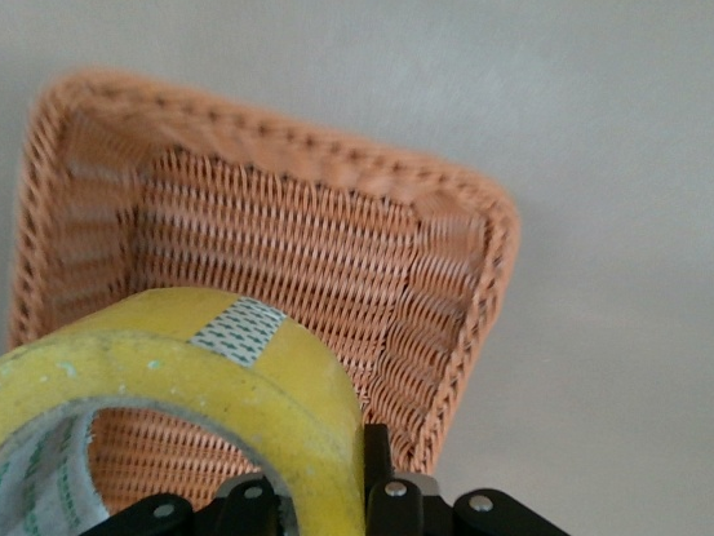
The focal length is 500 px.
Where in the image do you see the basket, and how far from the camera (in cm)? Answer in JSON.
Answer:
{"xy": [288, 240], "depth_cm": 30.9}

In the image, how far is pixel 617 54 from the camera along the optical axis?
0.292 meters

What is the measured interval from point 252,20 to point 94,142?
0.108m

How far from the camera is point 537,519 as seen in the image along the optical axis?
0.338ft

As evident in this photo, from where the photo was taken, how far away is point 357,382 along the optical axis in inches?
13.28

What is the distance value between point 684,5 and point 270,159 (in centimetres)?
25.8

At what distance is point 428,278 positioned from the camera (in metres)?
0.302

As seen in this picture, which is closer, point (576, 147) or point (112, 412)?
point (576, 147)

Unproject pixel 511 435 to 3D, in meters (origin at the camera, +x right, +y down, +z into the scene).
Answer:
(0.113, 0.123, 0.361)

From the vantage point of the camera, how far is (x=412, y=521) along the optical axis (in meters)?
0.104

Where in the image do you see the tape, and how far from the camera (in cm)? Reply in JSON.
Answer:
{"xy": [211, 371], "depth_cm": 10.7}

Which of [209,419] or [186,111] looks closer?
[209,419]

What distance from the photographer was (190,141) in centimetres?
28.0

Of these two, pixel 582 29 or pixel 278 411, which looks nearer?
pixel 278 411

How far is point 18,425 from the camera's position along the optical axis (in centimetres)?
10.9

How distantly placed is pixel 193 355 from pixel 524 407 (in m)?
0.304

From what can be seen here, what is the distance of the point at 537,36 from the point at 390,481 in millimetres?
268

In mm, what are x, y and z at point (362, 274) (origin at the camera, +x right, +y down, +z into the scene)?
(3, 4, 316)

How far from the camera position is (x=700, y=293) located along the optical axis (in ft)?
1.104
